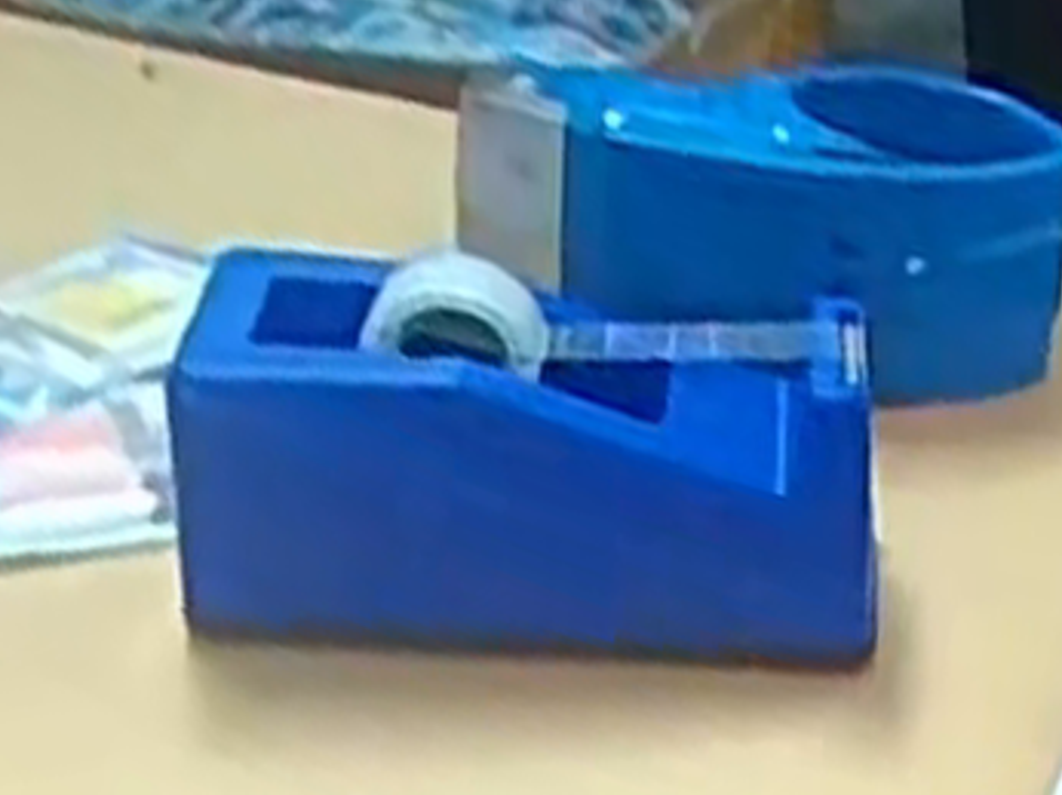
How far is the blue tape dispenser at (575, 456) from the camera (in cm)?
52.2
